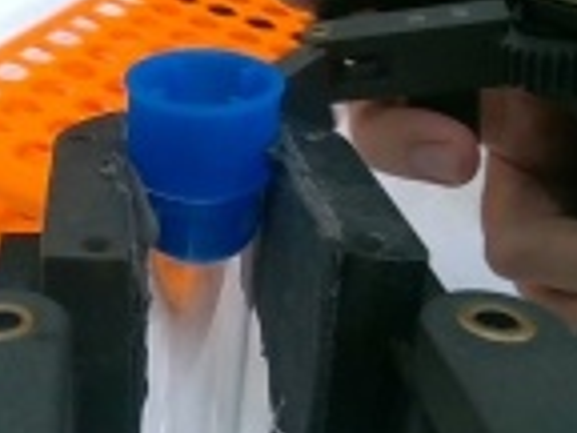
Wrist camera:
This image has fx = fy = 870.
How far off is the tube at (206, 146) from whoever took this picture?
Along the camera's viewing axis, the tube at (206, 146) is 9.6cm out.
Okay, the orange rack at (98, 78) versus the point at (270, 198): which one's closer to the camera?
When the orange rack at (98, 78) and the point at (270, 198) are compared by distance to the camera, the closer is the point at (270, 198).
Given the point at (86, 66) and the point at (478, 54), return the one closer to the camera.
Between the point at (86, 66) and the point at (478, 54), the lens is nearest to the point at (478, 54).
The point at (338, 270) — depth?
The camera is separated from the point at (338, 270) by 8.2cm.
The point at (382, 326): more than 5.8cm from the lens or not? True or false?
true
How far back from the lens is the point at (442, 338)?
The depth of the point at (442, 338) is 7.6cm.
